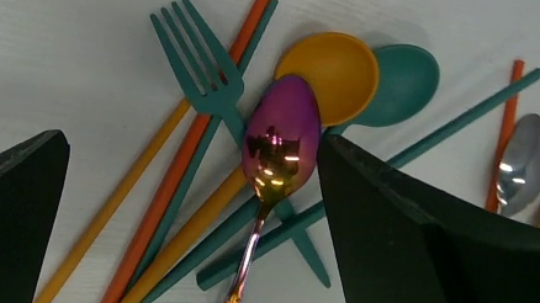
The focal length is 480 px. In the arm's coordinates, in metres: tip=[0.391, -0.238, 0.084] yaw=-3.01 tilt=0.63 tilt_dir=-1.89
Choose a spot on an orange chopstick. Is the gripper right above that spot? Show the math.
Orange chopstick: pixel (174, 173)
Going straight down, the gripper lands at: (157, 88)
Gap right in the image ≈ 0.005 m
Gap up in the image ≈ -0.038 m
Image right, in the arm's axes = (cos(yaw), sin(yaw)) = (cos(-3.01), sin(-3.01)) = (-0.991, -0.131)
Image up, in the arm's axes = (-sin(yaw), cos(yaw)) = (0.131, -0.991)
Move = gap right × image right + gap up × image up = 0.005 × (-0.991, -0.131) + (-0.038) × (0.131, -0.991) = (-0.010, 0.037) m
Goal = tip + move = (0.391, -0.238) + (-0.010, 0.037) = (0.381, -0.201) m
Distance to move = √((-0.010)² + 0.037²) = 0.038 m
Lined up (within 0.02 m)? 0.038 ≥ 0.02, so no
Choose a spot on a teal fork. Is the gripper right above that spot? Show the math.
Teal fork: pixel (218, 89)
Going straight down, the gripper lands at: (157, 88)
Gap right in the image ≈ 0.023 m
Gap up in the image ≈ 0.001 m
Image right, in the arm's axes = (cos(yaw), sin(yaw)) = (cos(-3.01), sin(-3.01)) = (-0.991, -0.131)
Image up, in the arm's axes = (-sin(yaw), cos(yaw)) = (0.131, -0.991)
Move = gap right × image right + gap up × image up = 0.023 × (-0.991, -0.131) + 0.001 × (0.131, -0.991) = (-0.023, -0.004) m
Goal = tip + move = (0.391, -0.238) + (-0.023, -0.004) = (0.368, -0.242) m
Distance to move = √((-0.023)² + (-0.004)²) = 0.023 m
Lined up (within 0.02 m)? 0.023 ≥ 0.02, so no
